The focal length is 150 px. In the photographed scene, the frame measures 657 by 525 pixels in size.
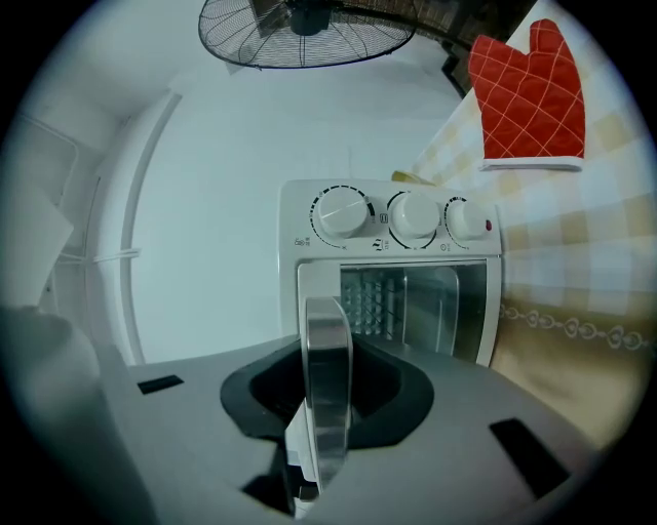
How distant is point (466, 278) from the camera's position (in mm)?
136

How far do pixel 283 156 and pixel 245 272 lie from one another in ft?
1.476

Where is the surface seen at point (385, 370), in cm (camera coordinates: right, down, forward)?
(2.8, 5.5, 6.4)

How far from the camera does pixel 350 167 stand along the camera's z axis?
506mm

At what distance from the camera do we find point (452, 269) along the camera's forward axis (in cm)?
14.3

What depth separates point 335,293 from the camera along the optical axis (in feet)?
0.434

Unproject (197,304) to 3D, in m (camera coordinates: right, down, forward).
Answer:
(-0.516, 0.178, 0.493)

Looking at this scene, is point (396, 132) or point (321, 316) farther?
point (396, 132)

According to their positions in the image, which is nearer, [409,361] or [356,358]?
[409,361]

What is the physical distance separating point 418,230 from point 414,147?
648mm

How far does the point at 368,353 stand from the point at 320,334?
0.094ft

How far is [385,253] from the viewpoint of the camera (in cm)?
12.3

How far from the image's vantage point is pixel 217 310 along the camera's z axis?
1.619 feet

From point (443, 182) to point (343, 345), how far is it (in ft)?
1.091

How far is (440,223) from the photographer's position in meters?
0.124

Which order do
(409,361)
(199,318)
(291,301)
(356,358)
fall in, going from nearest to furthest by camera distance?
(409,361), (356,358), (291,301), (199,318)

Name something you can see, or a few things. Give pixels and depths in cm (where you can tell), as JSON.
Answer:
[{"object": "silver door handle", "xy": [326, 379], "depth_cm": 7.8}, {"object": "red oven glove", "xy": [529, 92]}]

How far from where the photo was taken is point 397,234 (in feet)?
0.402
